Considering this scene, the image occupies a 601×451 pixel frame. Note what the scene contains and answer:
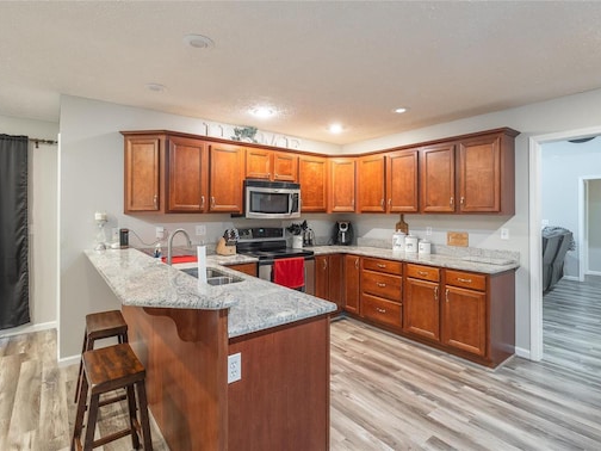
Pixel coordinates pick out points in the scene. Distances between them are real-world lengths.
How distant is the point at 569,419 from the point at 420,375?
1.02 meters

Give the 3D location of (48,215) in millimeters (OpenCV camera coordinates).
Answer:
(-3056, -122, 3965)

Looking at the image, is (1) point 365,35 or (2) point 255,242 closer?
(1) point 365,35

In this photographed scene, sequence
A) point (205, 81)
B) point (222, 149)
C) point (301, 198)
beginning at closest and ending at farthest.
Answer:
point (205, 81), point (222, 149), point (301, 198)

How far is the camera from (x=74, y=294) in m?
3.16

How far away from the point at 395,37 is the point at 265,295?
1773mm

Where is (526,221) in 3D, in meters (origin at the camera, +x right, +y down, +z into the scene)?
(2.27, -0.04, 3.35)

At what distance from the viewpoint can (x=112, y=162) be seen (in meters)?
3.32

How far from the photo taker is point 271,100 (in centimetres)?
324

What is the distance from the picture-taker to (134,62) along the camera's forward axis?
244 cm

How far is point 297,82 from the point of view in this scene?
280 centimetres

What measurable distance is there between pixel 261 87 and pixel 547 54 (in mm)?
2144

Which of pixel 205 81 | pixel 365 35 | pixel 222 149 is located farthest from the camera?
pixel 222 149

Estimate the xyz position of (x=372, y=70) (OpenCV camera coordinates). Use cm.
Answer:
(56, -120, 257)

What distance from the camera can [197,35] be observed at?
2.05 meters

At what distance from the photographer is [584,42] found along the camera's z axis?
2157mm

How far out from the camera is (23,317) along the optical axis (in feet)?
12.3

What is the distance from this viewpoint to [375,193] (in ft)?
14.6

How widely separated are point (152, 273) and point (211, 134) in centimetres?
255

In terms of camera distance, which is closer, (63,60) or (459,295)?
(63,60)

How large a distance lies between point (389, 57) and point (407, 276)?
2.27 m

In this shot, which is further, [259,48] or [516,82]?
[516,82]

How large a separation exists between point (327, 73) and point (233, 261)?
6.61 ft
